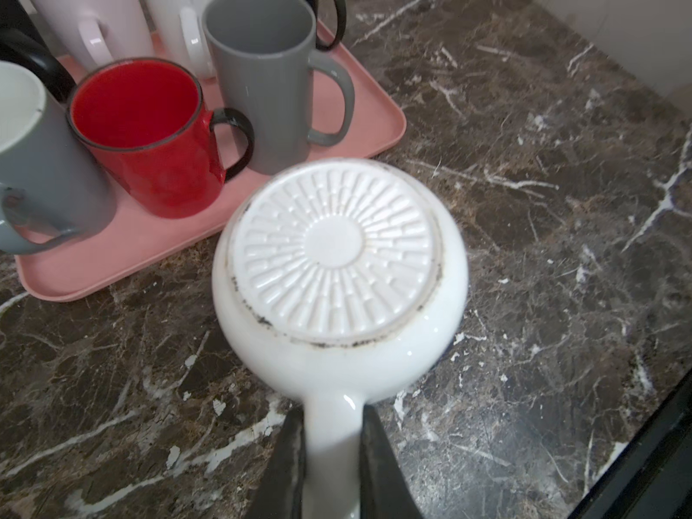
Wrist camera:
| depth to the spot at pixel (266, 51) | 25.1 cm. |
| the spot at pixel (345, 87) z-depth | 22.1 cm. |
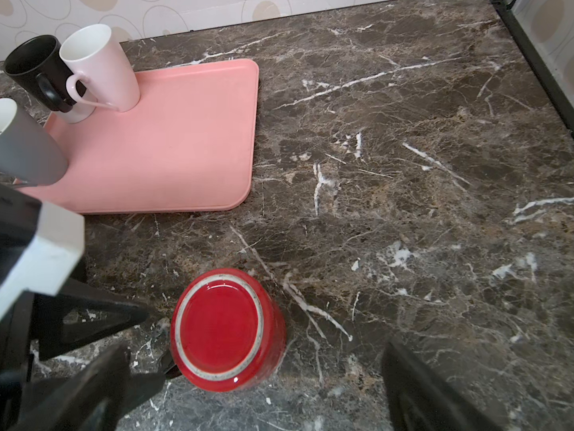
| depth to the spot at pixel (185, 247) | 31.9 cm. |
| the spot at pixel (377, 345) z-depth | 26.8 cm. |
